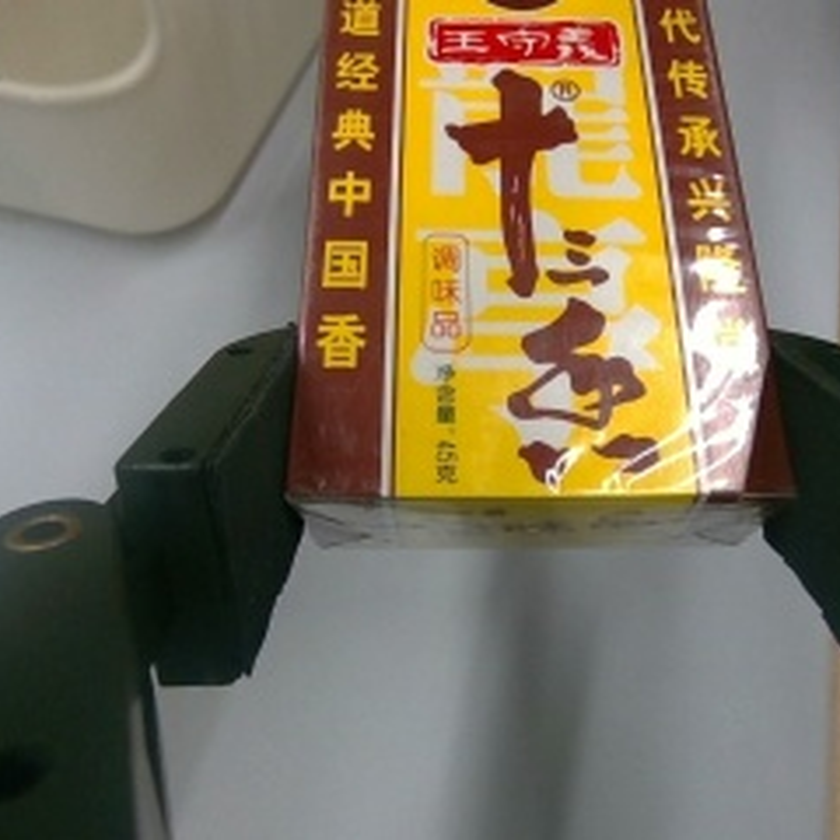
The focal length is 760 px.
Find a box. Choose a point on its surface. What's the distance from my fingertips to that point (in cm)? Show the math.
Where the fingertips would meet: pixel (519, 387), depth ~ 10.8 cm
Box: pixel (533, 393), depth ~ 8.3 cm
Forward = object depth - fingertip depth = 8.3 - 10.8 = -2.5 cm
Right of the fingertips ~ 0.0 cm
Down from the fingertips ~ 0.2 cm
Total distance = sqrt(forward**2 + right**2 + down**2) = sqrt((-2.5)**2 + 0.0**2 + 0.2**2) = 2.5 cm
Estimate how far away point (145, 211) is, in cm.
18.5
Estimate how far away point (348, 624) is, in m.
0.154
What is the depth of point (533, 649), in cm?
15.2
